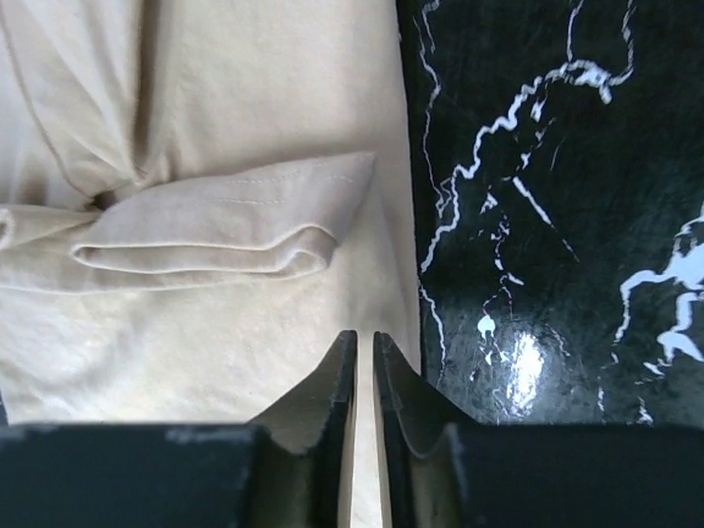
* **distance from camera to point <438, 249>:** 158 mm
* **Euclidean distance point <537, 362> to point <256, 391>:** 109 mm
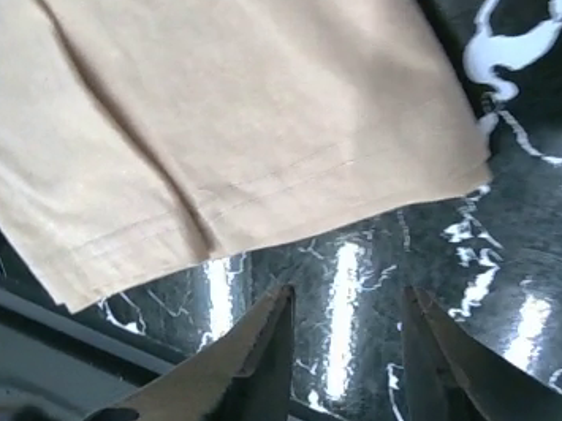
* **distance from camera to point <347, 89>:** 181 mm
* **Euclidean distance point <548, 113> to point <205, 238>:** 138 mm
